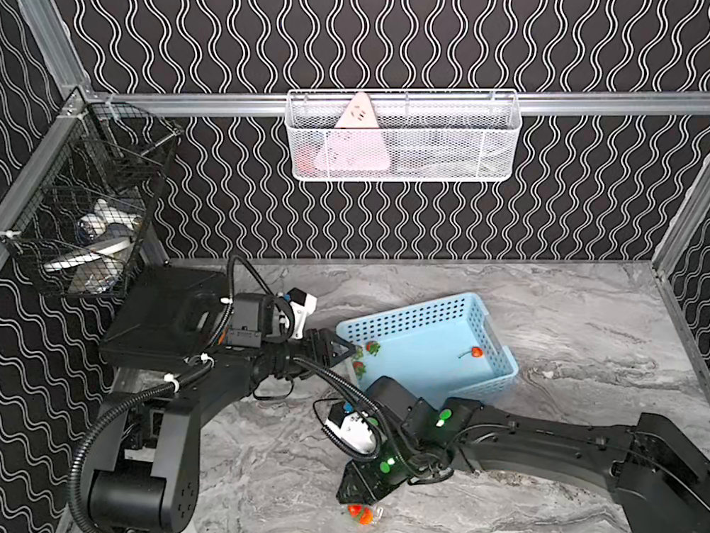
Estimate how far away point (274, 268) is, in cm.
121.5
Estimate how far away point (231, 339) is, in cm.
76.7
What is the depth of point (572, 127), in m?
1.02
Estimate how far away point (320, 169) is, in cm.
91.9
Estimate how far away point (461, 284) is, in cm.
120.6
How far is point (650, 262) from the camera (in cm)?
125.7
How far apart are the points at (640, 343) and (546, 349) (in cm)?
19.7
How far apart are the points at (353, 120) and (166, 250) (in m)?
0.60
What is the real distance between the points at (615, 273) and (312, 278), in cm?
69.2
